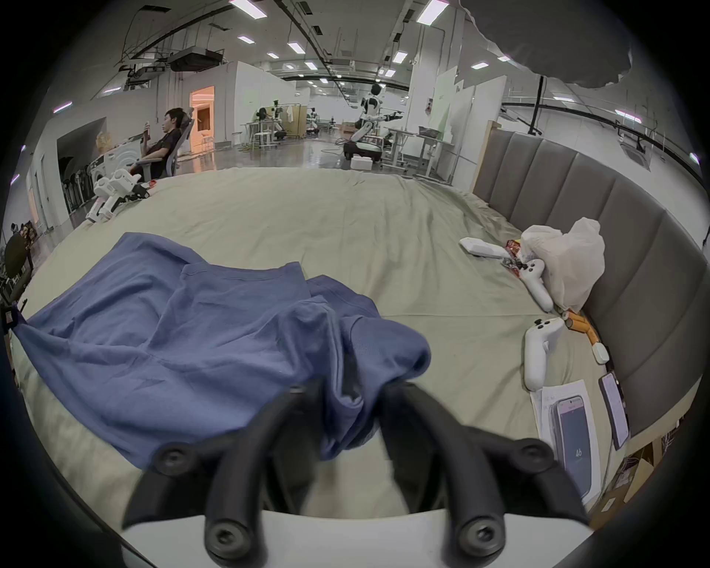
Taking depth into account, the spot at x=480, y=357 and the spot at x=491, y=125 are 1001 mm apart.
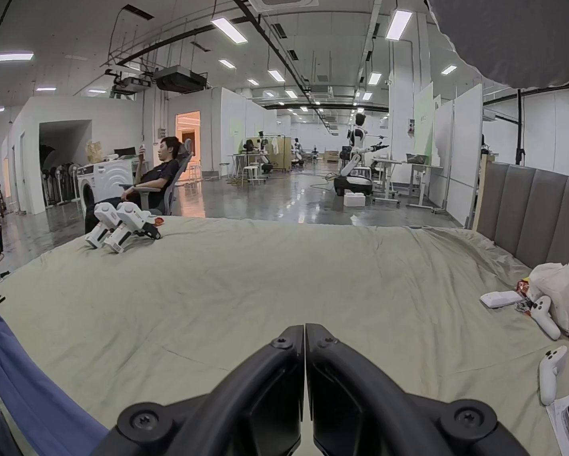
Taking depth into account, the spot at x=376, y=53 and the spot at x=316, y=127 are 3029 mm apart.
